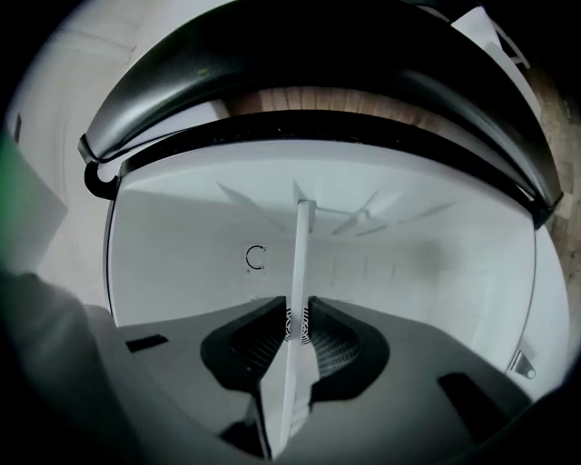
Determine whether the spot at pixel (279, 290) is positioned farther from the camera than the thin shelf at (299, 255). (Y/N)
Y
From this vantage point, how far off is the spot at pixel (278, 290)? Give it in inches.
Around 9 in.
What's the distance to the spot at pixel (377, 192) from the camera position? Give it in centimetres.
Roughly 8 cm.
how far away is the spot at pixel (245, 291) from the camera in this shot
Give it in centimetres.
It's roughly 25 cm from the lens.
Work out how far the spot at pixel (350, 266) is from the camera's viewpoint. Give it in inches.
It's 9 in away.
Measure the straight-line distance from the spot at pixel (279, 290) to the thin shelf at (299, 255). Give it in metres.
My estimate is 0.18 m.
